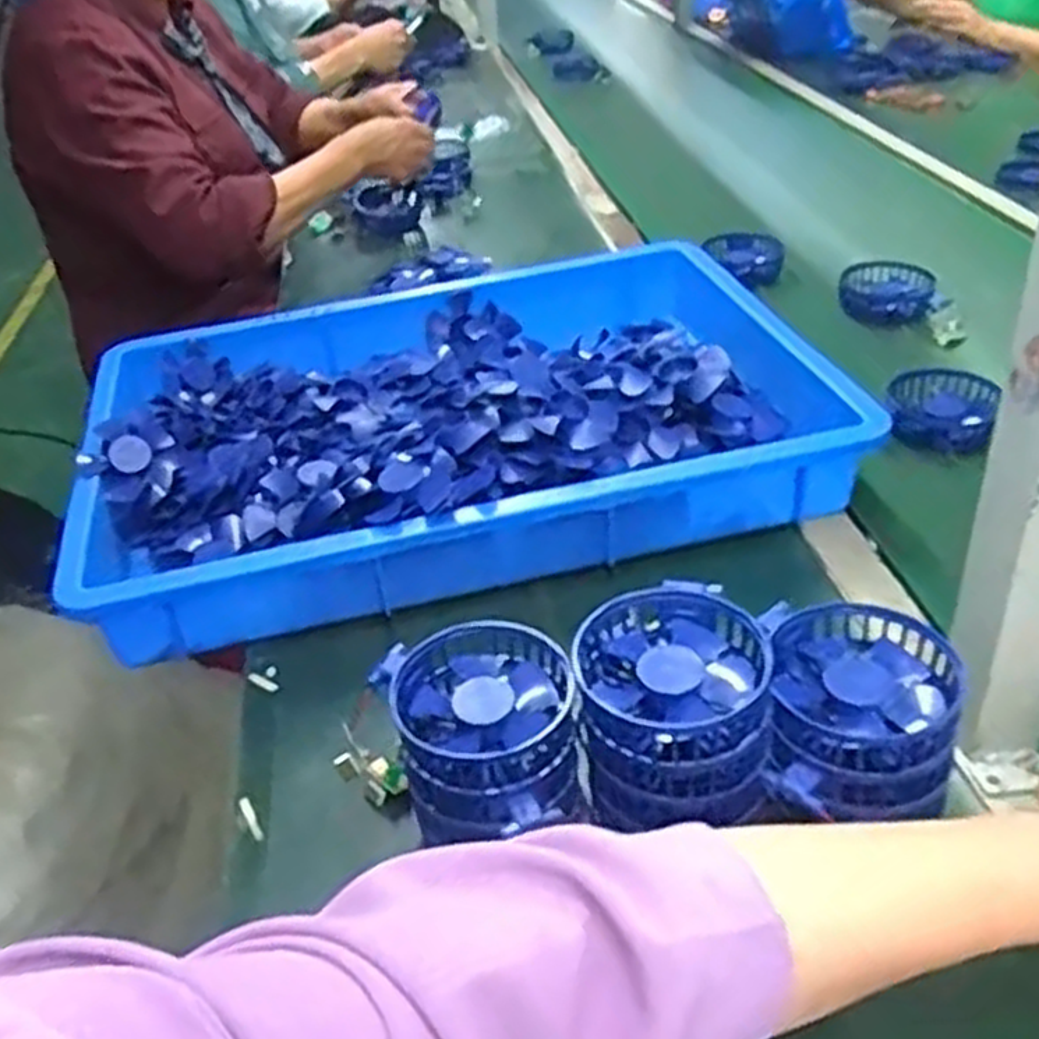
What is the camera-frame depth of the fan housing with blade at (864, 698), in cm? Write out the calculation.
Edge pixels: (858, 603), (858, 821)
True size parallel to the image plane ≈ 10.8 cm
Size in pixels = 821 - 603 = 218 px
Focal length ≈ 1010 px
Distance from the camera = focal length * true size / size in pixels = 1010 * 10.8 / 218 = 50.0 cm
